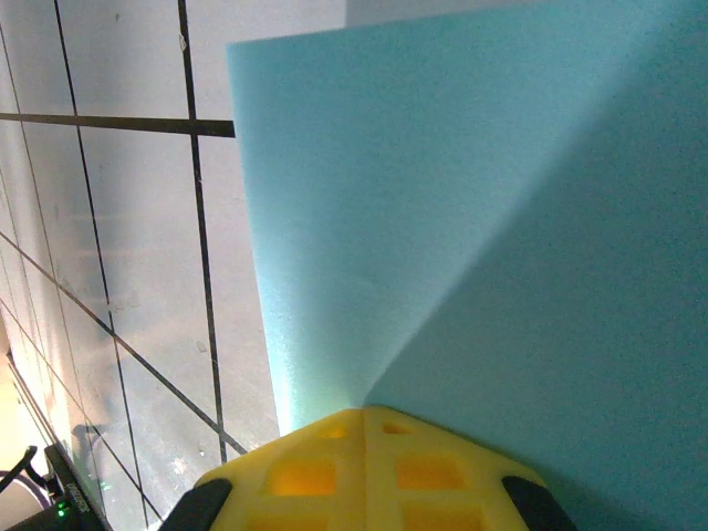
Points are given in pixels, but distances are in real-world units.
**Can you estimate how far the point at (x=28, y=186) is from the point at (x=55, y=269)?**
5.5 cm

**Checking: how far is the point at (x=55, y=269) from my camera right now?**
27.0 cm

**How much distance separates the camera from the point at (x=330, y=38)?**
7.4 cm

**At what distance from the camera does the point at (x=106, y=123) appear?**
15.9 cm

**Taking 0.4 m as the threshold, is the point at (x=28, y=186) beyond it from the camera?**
no

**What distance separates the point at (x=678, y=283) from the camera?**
5.0 cm

